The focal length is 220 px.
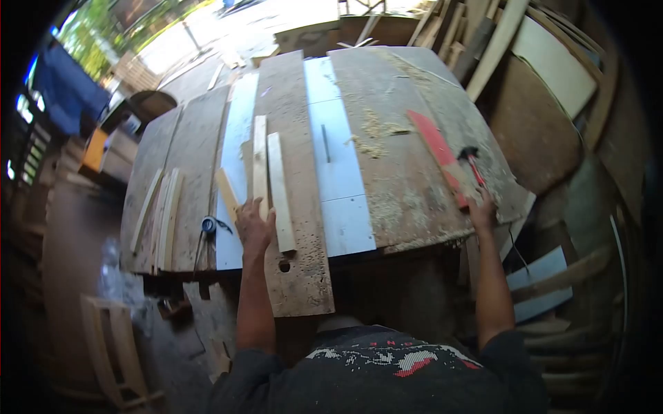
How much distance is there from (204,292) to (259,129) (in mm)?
948

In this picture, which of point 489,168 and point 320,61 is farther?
point 320,61

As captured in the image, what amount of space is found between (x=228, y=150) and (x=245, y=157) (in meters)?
0.144

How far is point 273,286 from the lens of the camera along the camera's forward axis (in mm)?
537

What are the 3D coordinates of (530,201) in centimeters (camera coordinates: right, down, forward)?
(106.3, -4.7, 77.7)

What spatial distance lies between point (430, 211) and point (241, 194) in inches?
23.00

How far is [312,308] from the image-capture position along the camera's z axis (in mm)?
504

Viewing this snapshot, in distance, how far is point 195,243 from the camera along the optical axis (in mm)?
616

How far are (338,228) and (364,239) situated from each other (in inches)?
3.01

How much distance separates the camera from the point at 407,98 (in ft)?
2.348

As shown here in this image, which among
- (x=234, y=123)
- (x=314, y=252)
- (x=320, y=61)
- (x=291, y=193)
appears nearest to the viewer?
(x=314, y=252)

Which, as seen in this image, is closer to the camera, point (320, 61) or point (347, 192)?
point (347, 192)

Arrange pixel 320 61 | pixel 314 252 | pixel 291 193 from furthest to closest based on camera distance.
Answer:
pixel 320 61
pixel 291 193
pixel 314 252

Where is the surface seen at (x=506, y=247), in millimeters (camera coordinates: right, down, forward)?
(985, 211, 894)

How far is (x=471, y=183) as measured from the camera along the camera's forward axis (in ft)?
1.936

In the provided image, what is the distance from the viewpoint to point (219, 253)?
1.965 feet

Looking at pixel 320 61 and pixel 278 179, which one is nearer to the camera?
pixel 278 179

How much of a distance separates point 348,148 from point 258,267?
0.454m

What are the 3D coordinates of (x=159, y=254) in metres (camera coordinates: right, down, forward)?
(-0.604, 0.158, 0.570)

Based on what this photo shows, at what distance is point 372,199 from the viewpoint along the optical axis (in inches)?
23.83

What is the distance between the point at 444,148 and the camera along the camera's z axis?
24.33 inches

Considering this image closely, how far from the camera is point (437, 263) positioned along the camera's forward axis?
120.5 cm

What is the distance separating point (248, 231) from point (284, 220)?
0.471 ft
